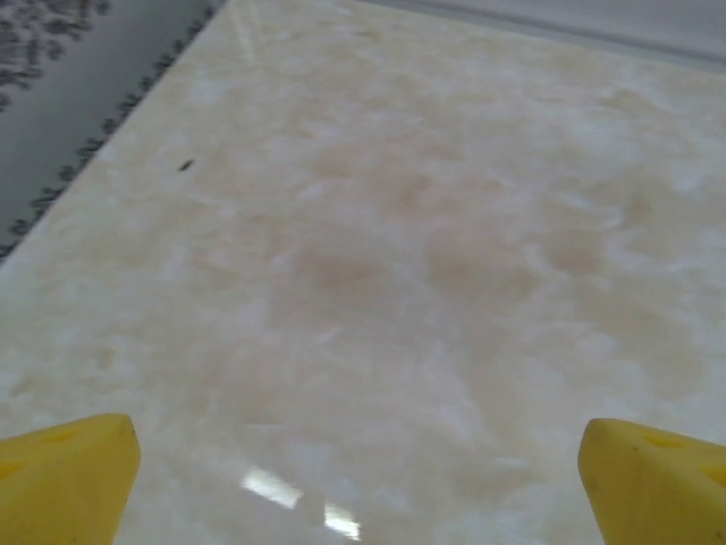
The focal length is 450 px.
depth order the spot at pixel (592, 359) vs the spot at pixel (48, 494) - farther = the spot at pixel (592, 359)
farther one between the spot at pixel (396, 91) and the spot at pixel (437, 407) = the spot at pixel (396, 91)
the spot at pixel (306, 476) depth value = 23 centimetres
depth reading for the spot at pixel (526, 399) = 24 centimetres
